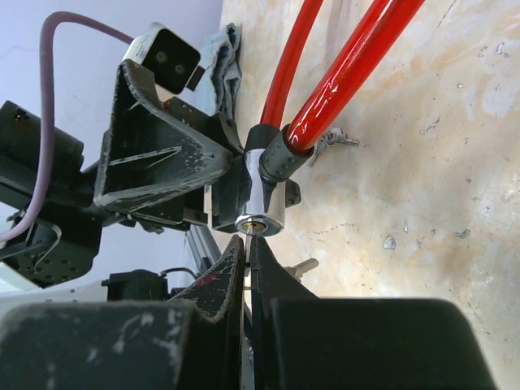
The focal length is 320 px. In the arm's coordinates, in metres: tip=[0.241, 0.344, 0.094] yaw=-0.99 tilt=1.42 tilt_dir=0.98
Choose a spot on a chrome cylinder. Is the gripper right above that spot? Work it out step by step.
Chrome cylinder: pixel (261, 206)
Spot straight below the gripper: (385, 248)
Offset right in the picture ≈ 0.009 m (measured parallel to the ground, though from here the point appears left of the landing spot)
Offset up in the picture ≈ 0.014 m
Picture right, in the arm's axes = (cos(yaw), sin(yaw)) = (cos(-0.99), sin(-0.99)) = (0.549, -0.836)
Picture up, in the arm's axes = (-sin(yaw), cos(yaw)) = (0.836, 0.549)
Move = offset right * picture right + offset up * picture up = 0.009 * (0.549, -0.836) + 0.014 * (0.836, 0.549) = (0.017, 0.000) m
New position = tip + move = (0.241, 0.344) + (0.017, 0.000) = (0.258, 0.344) m
Length of the move = sqrt(0.017^2 + 0.000^2) = 0.017 m
Lined up (within 0.02 m)? 0.017 < 0.02, so yes
